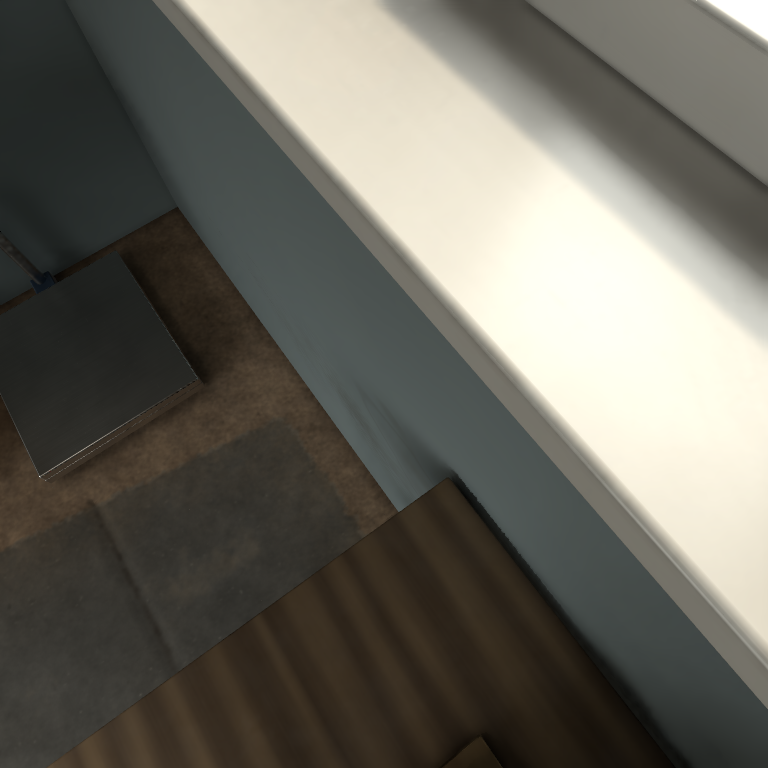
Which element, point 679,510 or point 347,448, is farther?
point 347,448

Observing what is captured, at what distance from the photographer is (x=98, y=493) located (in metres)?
1.564

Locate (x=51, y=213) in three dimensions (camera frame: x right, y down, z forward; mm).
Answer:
(-916, -470, 1686)

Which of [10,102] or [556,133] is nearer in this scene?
[556,133]

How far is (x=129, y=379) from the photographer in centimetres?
159.9

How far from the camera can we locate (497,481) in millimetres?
568

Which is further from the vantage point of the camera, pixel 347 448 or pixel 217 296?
pixel 217 296

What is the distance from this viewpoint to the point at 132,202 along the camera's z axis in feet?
5.960

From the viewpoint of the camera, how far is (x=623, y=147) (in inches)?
10.95

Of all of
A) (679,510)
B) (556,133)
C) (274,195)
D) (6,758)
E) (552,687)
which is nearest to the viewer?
(679,510)

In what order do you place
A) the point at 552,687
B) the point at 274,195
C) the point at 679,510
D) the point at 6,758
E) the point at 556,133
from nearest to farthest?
the point at 679,510, the point at 556,133, the point at 552,687, the point at 274,195, the point at 6,758

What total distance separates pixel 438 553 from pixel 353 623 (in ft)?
0.374

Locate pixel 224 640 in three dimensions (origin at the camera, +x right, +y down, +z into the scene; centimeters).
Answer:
(-16.5, 26.6, 63.4)

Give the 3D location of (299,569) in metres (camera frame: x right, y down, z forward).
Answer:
(-0.201, 0.442, 1.457)

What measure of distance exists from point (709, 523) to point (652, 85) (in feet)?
0.655

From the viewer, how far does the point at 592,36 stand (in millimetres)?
295

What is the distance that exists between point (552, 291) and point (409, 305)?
24.8 cm

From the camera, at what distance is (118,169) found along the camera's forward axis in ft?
5.598

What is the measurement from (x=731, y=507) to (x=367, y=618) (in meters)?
0.488

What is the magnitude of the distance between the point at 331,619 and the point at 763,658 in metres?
0.502

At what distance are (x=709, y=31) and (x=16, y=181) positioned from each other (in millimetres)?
1734

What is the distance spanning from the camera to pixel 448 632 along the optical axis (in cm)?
62.5

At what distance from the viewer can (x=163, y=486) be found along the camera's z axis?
155.9cm
